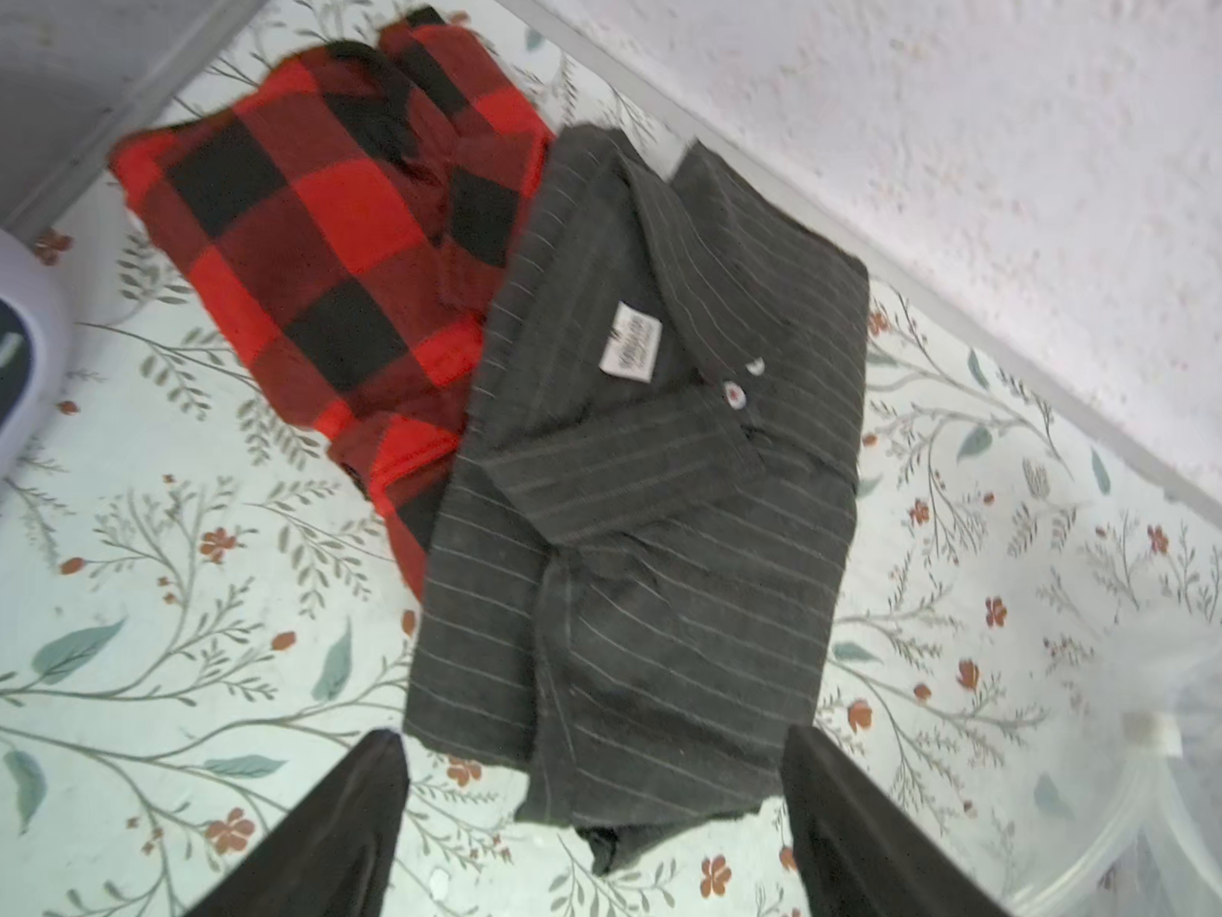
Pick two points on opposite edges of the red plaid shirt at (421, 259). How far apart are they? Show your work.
True size ~ 15.5 cm
Edges: (256, 379), (541, 173)
Apparent size = sqrt((541 - 256)**2 + (379 - 173)**2) = 352 px
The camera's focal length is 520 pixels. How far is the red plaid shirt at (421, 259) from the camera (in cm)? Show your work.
Distance = focal length * true size / apparent size = 520 * 15.5 / 352 = 22.9 cm
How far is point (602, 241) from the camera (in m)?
0.24
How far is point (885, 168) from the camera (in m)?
0.30
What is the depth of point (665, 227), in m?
0.24
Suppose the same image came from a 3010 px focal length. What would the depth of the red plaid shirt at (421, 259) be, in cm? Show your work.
Distance = focal length * true size / apparent size = 3010 * 15.5 / 352 = 132.5 cm
